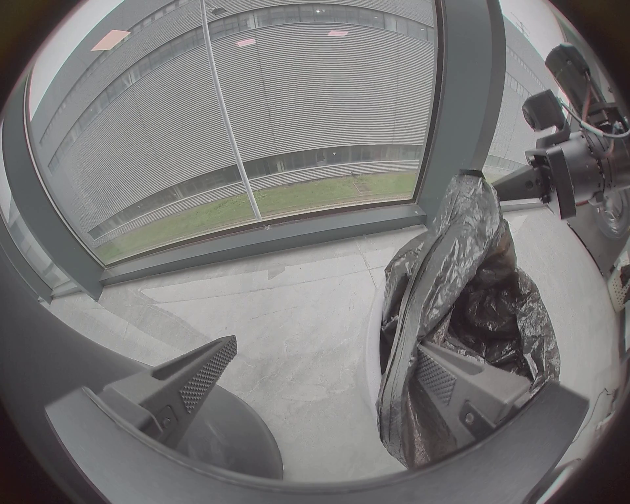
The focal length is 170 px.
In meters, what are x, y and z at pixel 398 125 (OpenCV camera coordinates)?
(0.216, -0.334, 0.355)

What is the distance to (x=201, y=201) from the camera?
0.42 metres

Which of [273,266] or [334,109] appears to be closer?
[334,109]

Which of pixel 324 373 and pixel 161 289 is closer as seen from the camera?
pixel 324 373

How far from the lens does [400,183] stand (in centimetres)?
48.5

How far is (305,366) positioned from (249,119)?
536 millimetres

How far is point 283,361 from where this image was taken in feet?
0.98

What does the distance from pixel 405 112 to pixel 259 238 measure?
524 millimetres

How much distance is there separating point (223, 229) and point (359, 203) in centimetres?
43.7

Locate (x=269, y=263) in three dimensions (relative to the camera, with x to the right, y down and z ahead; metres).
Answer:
(-0.128, 0.028, 0.463)

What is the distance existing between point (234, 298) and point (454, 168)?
2.130 ft

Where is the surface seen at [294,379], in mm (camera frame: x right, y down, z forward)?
(-40, 240, 277)

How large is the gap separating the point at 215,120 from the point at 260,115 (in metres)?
0.10

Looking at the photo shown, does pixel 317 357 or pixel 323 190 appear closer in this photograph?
pixel 317 357

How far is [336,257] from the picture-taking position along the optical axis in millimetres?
457

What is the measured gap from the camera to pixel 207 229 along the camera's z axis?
48.8 centimetres

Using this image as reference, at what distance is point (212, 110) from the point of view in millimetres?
271

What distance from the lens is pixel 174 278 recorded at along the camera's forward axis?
0.46m

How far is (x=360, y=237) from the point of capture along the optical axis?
0.49 m

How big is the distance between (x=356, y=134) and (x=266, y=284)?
0.44 metres

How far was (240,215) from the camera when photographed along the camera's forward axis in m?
0.48
